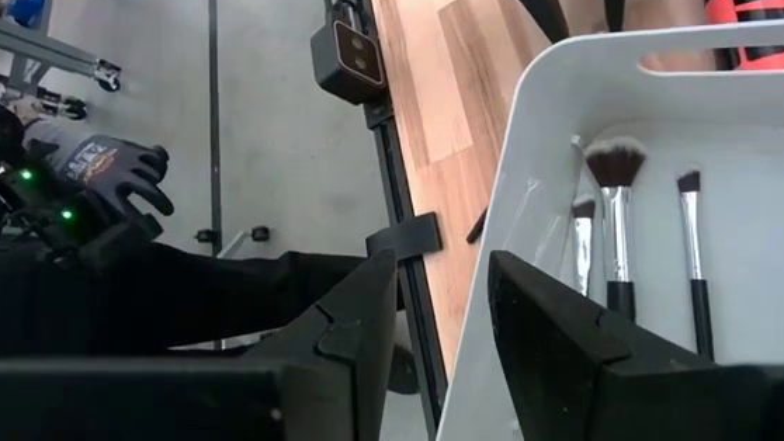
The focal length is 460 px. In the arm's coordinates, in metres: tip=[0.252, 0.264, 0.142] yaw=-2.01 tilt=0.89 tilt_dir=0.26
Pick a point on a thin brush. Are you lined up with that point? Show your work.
Thin brush: at (583, 207)
Going straight down, the gripper lands at: (609, 294)
Error right in the picture ≈ -0.008 m
Error up in the picture ≈ 0.045 m
Picture right, in the arm's axes = (cos(yaw), sin(yaw)) = (cos(-2.01), sin(-2.01)) = (-0.425, -0.905)
Picture up, in the arm's axes = (-sin(yaw), cos(yaw)) = (0.905, -0.425)
Move = error right × picture right + error up × picture up = -0.008 × (-0.425, -0.905) + 0.045 × (0.905, -0.425) = (0.044, -0.012) m
Goal = tip + move = (0.252, 0.264) + (0.044, -0.012) = (0.296, 0.252) m
Distance to move = √(0.044² + (-0.012)²) = 0.046 m
Lined up (within 0.02 m)? 0.046 ≥ 0.02, so no
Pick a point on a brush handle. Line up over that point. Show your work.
Brush handle: at (698, 284)
Going straight down, the gripper lands at: (609, 294)
Error right in the picture ≈ 0.037 m
Error up in the picture ≈ 0.003 m
Picture right, in the arm's axes = (cos(yaw), sin(yaw)) = (cos(-2.01), sin(-2.01)) = (-0.425, -0.905)
Picture up, in the arm's axes = (-sin(yaw), cos(yaw)) = (0.905, -0.425)
Move = error right × picture right + error up × picture up = 0.037 × (-0.425, -0.905) + 0.003 × (0.905, -0.425) = (-0.013, -0.035) m
Goal = tip + move = (0.252, 0.264) + (-0.013, -0.035) = (0.239, 0.229) m
Distance to move = √((-0.013)² + (-0.035)²) = 0.037 m
Lined up to begin with (within 0.02 m)? 0.037 ≥ 0.02, so no
